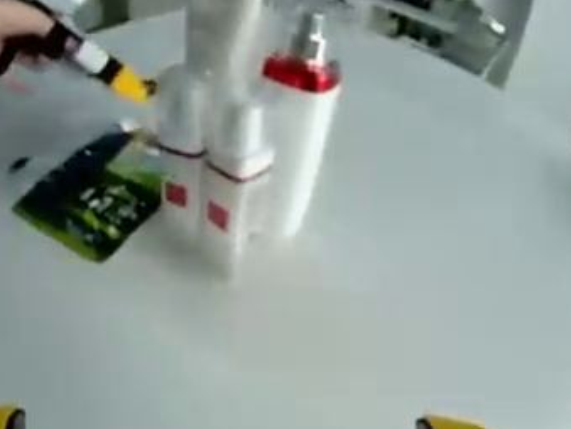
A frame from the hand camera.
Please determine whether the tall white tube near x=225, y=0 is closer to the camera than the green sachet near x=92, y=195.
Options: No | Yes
Yes
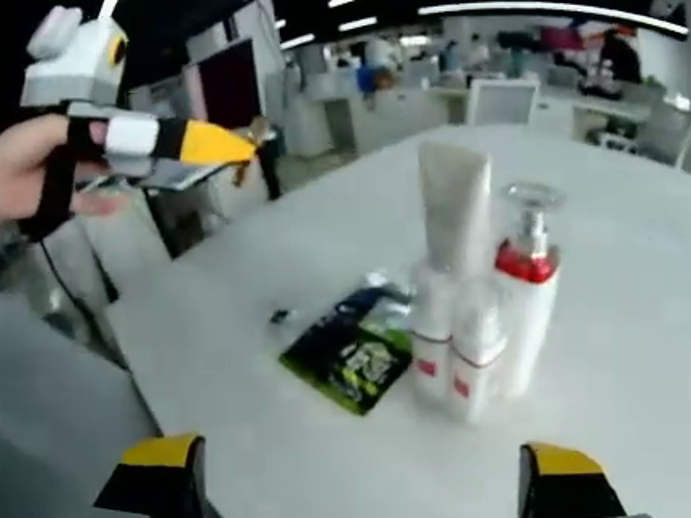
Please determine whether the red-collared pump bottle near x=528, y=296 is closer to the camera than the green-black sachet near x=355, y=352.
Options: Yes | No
Yes
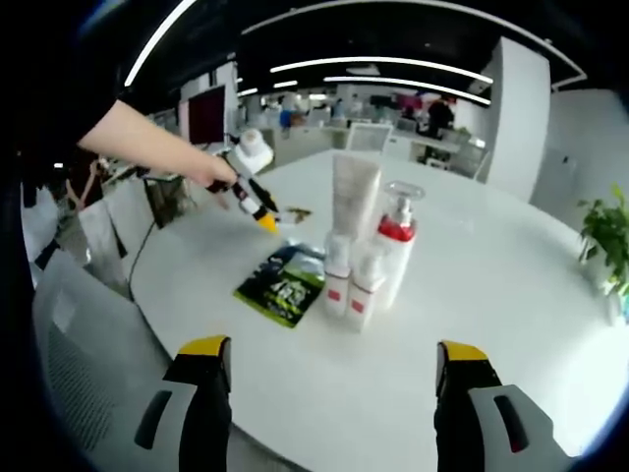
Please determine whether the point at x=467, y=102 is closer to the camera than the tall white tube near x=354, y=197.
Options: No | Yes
No
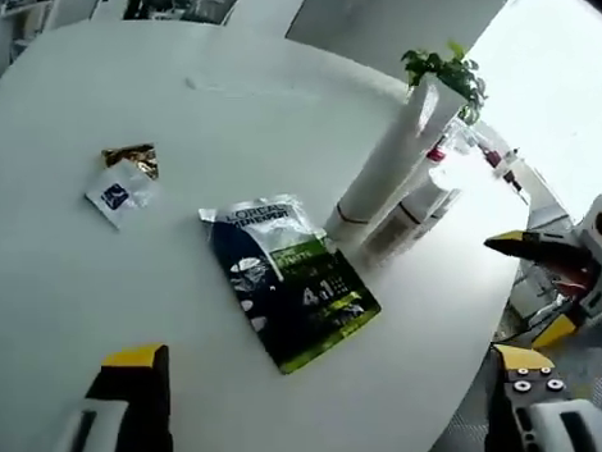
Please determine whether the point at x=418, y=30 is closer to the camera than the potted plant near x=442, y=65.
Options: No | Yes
No
